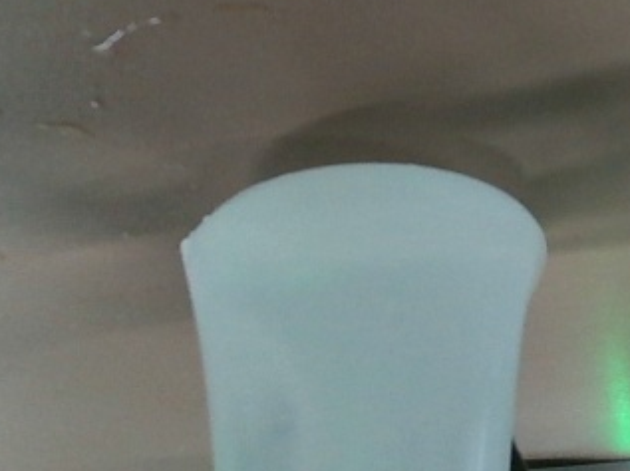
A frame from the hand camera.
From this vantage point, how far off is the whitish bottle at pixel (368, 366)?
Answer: 11.4 cm.
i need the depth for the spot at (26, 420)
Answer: 38.5 cm.
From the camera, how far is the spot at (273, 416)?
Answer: 11.9 cm.
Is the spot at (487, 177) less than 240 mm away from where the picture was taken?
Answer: Yes.
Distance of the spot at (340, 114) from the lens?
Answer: 12.8 cm.
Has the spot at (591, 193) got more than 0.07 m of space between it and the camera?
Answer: Yes.
